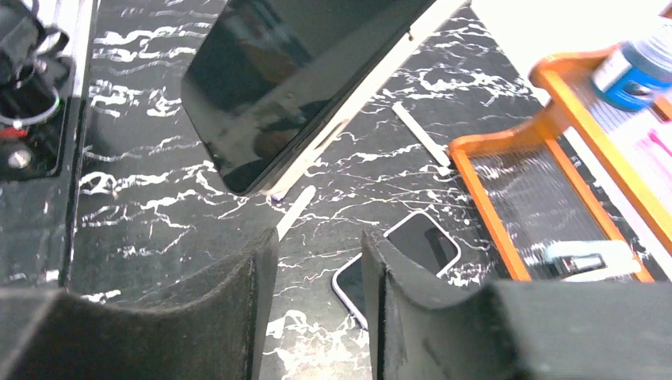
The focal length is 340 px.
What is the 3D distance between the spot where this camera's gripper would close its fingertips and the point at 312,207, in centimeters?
26.5

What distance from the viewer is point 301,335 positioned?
1.108ft

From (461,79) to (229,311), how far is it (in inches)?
24.05

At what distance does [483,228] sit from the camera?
0.443 metres

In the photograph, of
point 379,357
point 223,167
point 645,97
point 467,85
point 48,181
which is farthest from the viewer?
point 467,85

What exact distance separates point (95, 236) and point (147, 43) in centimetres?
31.1

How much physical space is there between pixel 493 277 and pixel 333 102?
367mm

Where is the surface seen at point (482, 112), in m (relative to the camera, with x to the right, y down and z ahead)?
(0.238, -0.132, 0.559)

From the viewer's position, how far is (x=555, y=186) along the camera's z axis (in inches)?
19.61

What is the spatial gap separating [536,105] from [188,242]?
1.949 ft

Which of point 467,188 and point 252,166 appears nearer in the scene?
point 252,166

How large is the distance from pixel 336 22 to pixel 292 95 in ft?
0.098

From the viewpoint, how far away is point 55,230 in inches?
13.69

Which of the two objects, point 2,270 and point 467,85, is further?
point 467,85

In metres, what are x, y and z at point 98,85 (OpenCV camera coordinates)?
(-0.317, -0.145, 0.453)

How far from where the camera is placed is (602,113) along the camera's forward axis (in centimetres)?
36.2

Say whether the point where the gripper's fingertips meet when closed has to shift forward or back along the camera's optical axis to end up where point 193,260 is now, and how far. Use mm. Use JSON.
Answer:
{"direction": "forward", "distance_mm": 207}

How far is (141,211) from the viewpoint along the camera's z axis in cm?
37.4

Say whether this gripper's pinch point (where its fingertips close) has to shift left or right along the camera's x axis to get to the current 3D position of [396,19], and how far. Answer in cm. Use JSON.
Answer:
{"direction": "right", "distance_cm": 2.6}

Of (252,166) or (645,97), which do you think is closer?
(252,166)

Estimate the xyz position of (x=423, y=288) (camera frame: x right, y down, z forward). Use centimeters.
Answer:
(2.0, 2.2, 7.9)

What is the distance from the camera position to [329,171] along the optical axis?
0.445m

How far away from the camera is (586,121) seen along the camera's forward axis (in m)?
0.338

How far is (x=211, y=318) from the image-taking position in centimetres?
7.2

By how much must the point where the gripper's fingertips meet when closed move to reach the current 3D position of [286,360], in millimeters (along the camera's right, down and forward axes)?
(-40, 141, 175)

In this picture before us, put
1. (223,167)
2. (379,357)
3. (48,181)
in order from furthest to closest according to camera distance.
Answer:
(48,181)
(223,167)
(379,357)

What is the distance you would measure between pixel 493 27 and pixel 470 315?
2.662 ft
